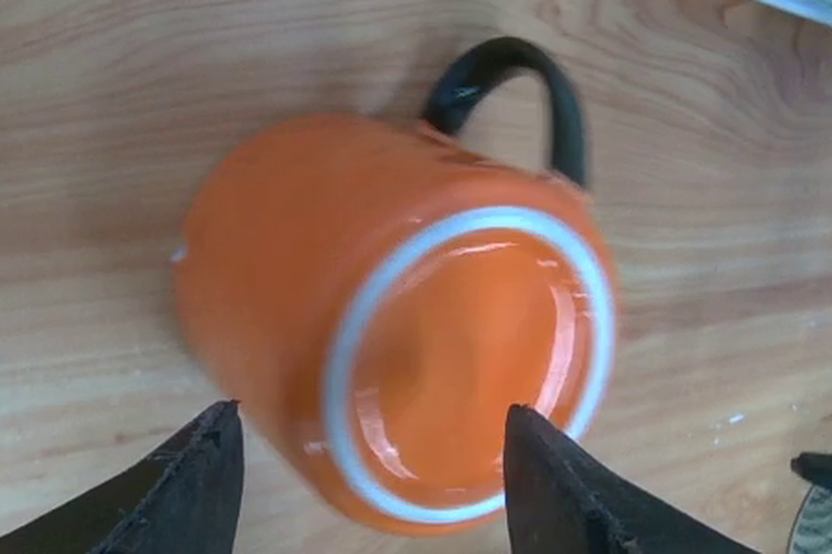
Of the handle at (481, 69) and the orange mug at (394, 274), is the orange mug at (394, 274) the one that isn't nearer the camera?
no
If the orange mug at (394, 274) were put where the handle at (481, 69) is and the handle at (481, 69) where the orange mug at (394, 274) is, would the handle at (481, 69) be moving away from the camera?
no
